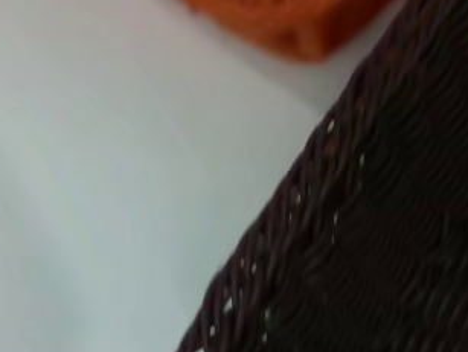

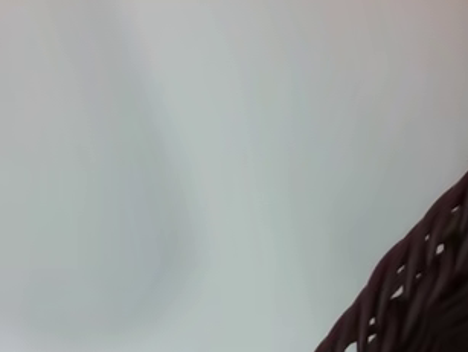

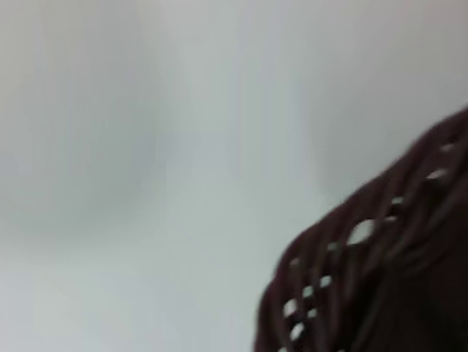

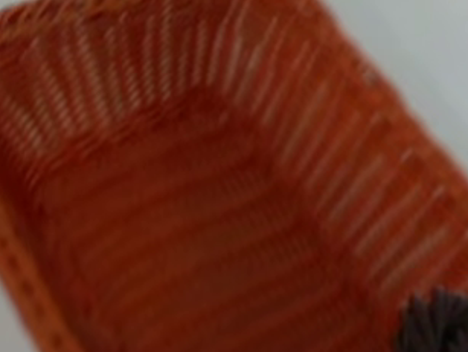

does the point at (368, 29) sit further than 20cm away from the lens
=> yes
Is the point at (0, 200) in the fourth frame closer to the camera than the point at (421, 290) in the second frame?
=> no
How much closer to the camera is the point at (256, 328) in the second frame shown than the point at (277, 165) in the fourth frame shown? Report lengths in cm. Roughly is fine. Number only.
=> 18
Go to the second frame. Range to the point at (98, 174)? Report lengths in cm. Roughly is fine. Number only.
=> 36
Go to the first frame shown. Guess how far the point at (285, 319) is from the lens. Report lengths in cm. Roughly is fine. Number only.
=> 31
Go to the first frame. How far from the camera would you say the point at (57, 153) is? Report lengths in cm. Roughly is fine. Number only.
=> 44
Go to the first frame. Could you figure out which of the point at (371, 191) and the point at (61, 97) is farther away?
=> point at (61, 97)
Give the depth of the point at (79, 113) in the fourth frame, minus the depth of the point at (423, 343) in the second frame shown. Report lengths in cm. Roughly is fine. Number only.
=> 24
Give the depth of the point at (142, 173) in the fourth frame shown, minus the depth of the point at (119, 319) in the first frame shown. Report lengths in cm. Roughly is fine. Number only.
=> 10
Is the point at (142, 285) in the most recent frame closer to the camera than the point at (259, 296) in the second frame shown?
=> no
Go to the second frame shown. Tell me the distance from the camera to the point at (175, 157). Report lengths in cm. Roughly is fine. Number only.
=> 36
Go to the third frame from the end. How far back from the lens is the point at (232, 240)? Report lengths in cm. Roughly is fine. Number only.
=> 34
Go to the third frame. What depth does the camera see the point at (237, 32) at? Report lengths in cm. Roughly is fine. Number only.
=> 30
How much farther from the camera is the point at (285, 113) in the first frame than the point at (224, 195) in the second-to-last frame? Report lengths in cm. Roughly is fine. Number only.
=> 14
